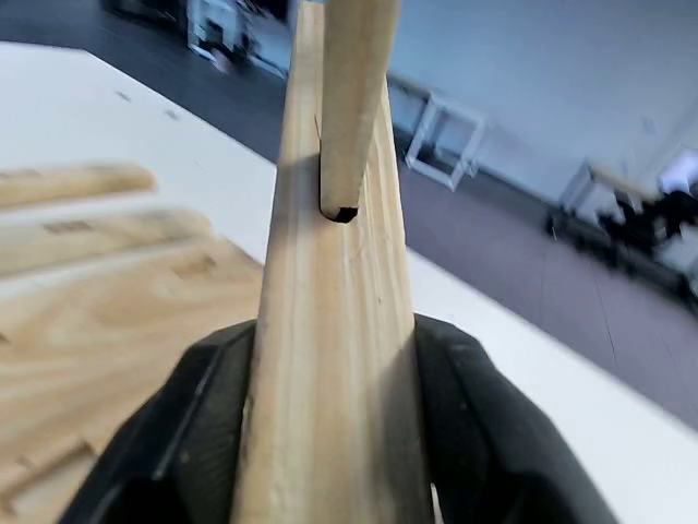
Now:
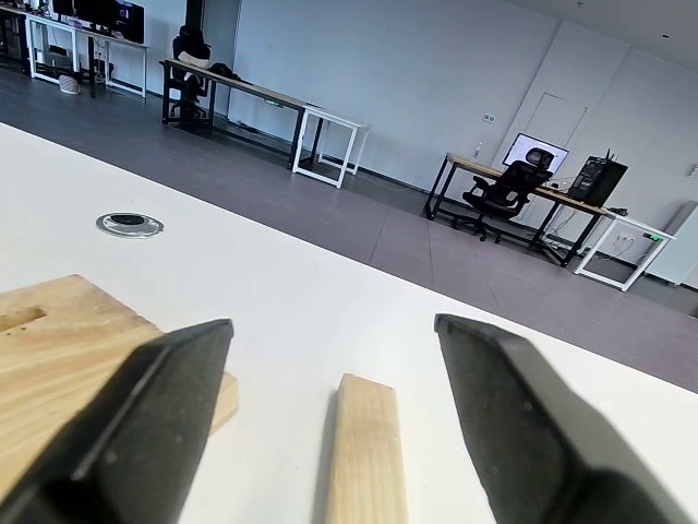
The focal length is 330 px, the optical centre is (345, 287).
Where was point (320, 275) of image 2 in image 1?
[446, 305]
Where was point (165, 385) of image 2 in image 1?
on the gripper
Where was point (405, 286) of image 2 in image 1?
[528, 332]
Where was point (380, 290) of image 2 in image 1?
[502, 332]
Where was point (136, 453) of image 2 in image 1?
on the gripper
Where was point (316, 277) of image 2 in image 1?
[443, 307]
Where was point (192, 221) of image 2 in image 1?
hidden
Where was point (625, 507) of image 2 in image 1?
on the gripper
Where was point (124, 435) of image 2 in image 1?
on the gripper
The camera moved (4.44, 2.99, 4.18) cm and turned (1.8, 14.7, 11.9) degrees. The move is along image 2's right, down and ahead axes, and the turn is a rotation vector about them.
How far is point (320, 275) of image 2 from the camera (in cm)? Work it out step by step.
Match in image 1: (446, 305)
Lens distortion: small
With the camera's turn undone = (446, 305) rotated by (-1.8, -14.7, -11.9) degrees = (361, 303)
Disparity in x = 361 - 320 = 41 px
Pixels from centre = 361 - 345 = 16 px
Depth = (focal length * move right - pixels from centre * move ahead) / disparity = (330 * 4.44 - 16 * 4.18) / 41 = (1465.2 - 66.88) / 41 = 1398.32 / 41 = 34.1 cm
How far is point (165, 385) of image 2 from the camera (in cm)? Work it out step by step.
Match in image 1: it moves with the camera, so can't triangulate
Depth ~ 6.5 cm
